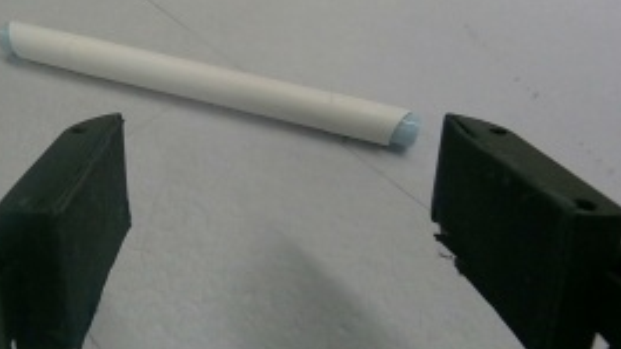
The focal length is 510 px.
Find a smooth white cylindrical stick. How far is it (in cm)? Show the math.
Pixel: (205, 87)
Opposite edges: (0, 36), (418, 133)
Apparent size = √((418 - 0)² + (133 - 36)²) = 429 px
True size ≈ 14.6 cm
Depth = focal length · true size / apparent size = 510 · 14.6 / 429 = 17.4 cm
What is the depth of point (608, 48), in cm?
20.3
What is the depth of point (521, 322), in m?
0.077
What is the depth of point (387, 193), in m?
0.154
